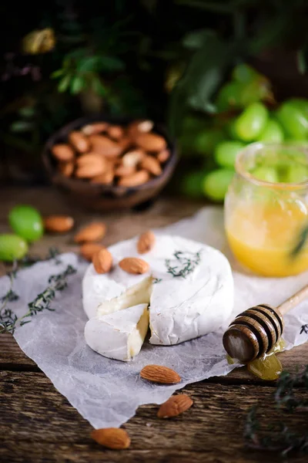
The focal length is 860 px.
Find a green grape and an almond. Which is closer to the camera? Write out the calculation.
Green grape: pixel (251, 122), depth ~ 60.8 cm
Almond: pixel (160, 374), depth ~ 49.1 cm
Comparison: 49.1 < 60.8
Answer: almond
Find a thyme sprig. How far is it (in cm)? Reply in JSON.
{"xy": [183, 263], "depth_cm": 53.9}
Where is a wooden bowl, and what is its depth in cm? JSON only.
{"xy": [101, 190], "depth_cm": 60.9}
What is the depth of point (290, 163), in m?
0.589
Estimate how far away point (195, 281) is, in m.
0.528
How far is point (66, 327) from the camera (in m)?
0.533
